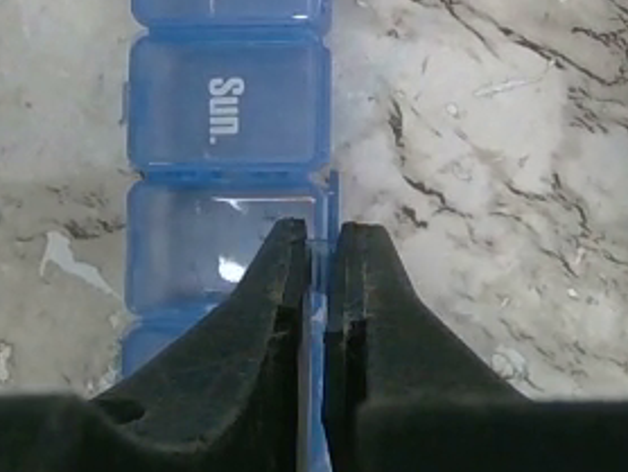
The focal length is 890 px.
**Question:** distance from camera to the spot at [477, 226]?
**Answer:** around 197 mm

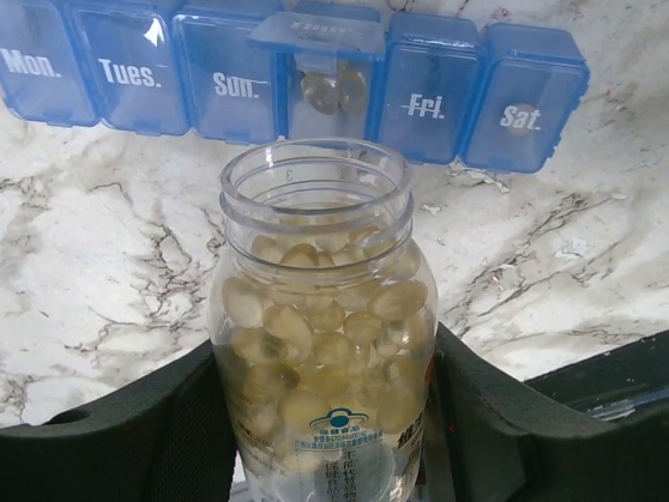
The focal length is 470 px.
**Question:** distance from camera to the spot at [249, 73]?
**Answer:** around 135 mm

